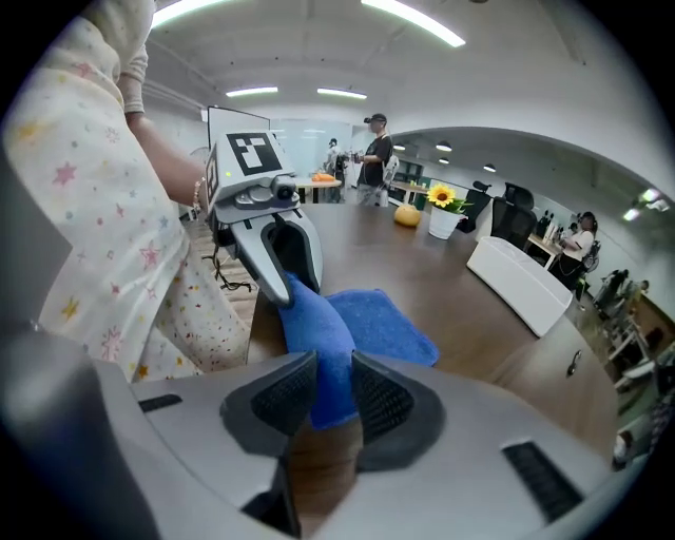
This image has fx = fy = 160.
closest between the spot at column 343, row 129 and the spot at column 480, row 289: The spot at column 480, row 289
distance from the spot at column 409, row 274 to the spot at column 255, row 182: 11.8 inches
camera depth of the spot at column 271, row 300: 5.7 inches
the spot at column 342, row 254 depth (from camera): 13.6 inches
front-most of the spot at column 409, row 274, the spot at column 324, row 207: The spot at column 409, row 274
